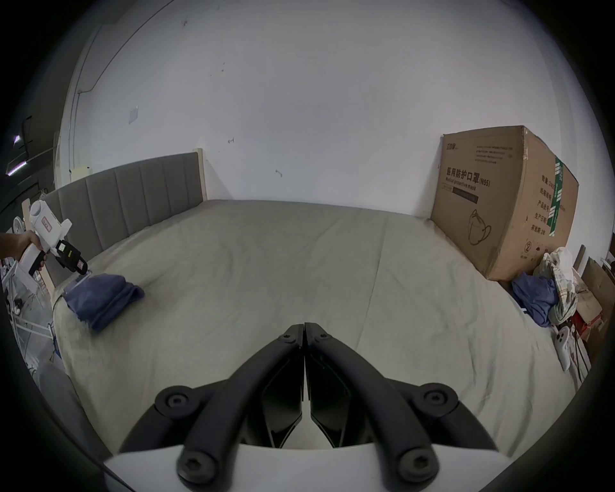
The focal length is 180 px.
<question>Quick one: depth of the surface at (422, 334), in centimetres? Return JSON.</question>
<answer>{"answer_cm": 25.9}</answer>
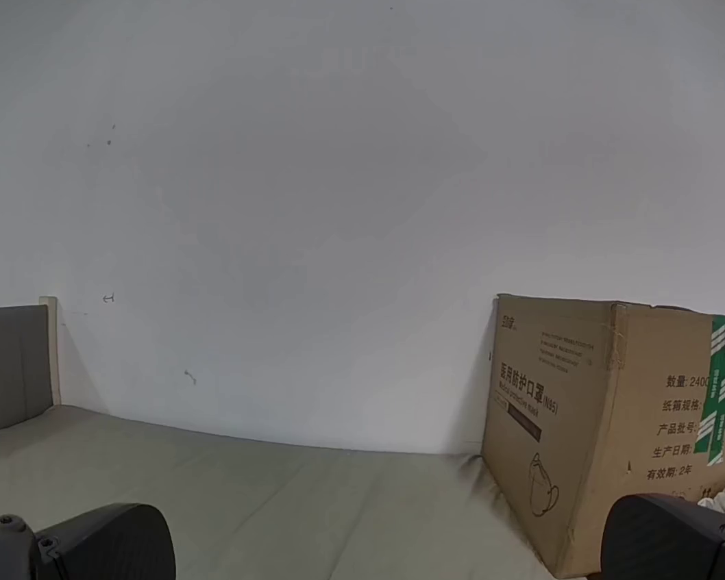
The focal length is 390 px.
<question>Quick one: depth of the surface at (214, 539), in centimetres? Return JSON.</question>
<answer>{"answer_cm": 58.6}</answer>
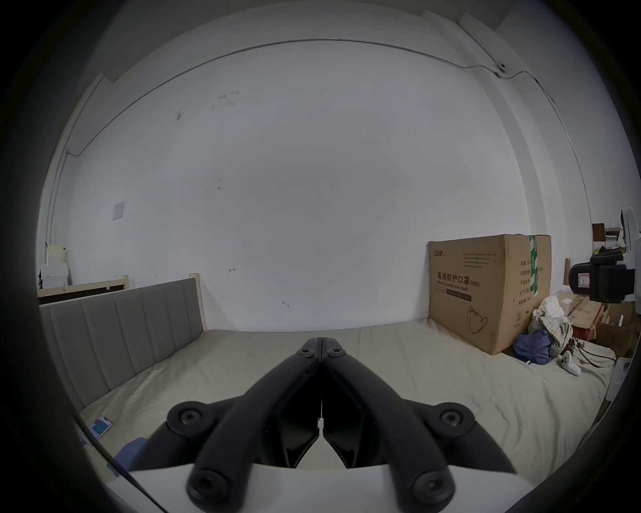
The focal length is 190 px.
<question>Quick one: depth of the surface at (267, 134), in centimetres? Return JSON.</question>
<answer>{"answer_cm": 109.1}</answer>
